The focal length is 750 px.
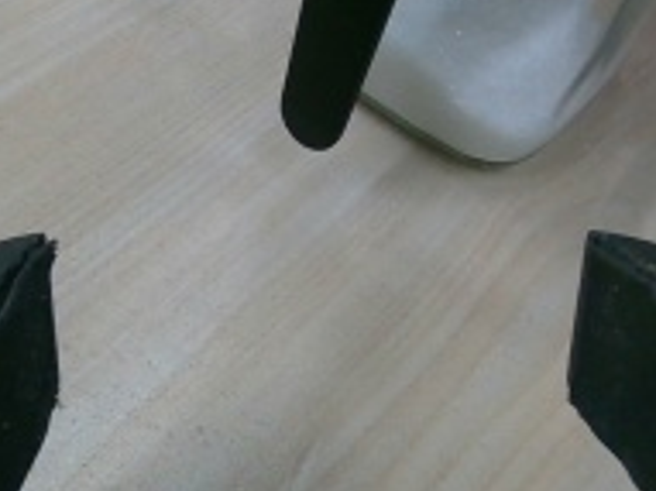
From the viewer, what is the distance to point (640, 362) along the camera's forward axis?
0.287 feet

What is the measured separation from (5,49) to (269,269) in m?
0.093

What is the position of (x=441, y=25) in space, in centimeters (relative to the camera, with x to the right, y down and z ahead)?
(2.4, -4.7, 16.0)

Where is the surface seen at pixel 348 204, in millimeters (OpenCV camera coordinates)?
(4, -10, 174)

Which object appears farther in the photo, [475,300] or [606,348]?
[475,300]

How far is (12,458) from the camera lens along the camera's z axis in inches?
3.18

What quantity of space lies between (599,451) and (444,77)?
84mm

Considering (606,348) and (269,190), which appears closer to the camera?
(606,348)

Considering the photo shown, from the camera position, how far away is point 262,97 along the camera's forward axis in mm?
190

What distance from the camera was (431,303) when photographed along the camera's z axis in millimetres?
162

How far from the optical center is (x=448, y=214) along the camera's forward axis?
0.178 meters

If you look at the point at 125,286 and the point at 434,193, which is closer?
the point at 125,286

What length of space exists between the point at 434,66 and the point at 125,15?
88 mm

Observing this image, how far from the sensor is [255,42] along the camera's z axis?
0.202 meters

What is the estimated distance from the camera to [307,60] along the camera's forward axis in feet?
0.471

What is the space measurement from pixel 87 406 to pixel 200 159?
65 millimetres

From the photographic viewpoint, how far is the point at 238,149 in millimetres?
178

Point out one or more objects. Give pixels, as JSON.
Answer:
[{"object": "glass jar", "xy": [510, 18]}]
